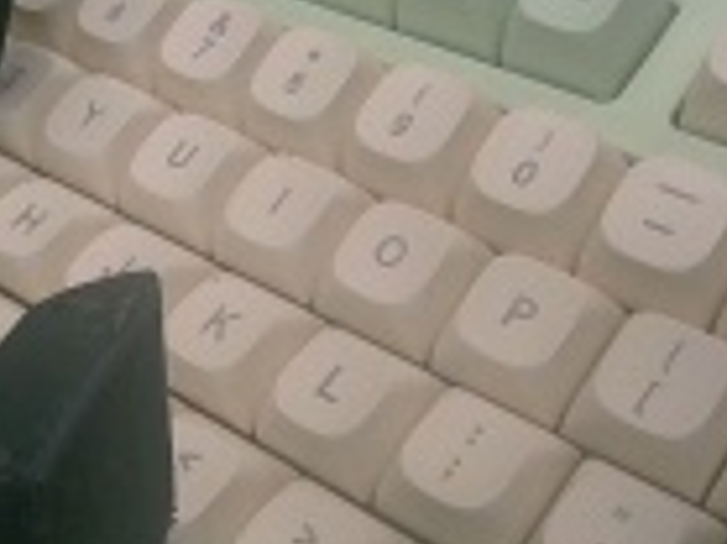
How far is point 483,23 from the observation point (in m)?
0.162

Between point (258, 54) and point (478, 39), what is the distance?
0.032m

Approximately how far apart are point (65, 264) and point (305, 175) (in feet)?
0.116

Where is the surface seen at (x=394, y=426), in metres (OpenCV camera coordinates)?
(0.004, 0.018, 0.130)

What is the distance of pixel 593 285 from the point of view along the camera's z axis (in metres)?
0.137

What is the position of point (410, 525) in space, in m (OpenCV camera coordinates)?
(0.005, 0.028, 0.125)

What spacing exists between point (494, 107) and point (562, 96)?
11mm

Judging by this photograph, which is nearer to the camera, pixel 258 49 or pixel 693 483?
pixel 693 483

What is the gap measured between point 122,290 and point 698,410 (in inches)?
2.46

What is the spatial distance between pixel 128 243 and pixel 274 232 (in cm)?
2.1

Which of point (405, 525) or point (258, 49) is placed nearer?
point (405, 525)

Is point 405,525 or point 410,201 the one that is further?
point 410,201

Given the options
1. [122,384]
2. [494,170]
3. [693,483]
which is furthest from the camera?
[494,170]

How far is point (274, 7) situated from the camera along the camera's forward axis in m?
0.181

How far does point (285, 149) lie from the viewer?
0.163 metres

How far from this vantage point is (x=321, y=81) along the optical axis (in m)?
0.161

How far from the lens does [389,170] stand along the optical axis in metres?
0.152

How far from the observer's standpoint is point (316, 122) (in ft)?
0.519

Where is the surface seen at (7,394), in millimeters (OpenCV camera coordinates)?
(-25, 9, 80)

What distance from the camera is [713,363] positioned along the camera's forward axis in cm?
12.3

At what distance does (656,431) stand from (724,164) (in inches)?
1.59

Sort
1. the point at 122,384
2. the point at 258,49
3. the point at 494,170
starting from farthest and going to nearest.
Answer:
the point at 258,49 > the point at 494,170 > the point at 122,384

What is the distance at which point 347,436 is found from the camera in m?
0.130
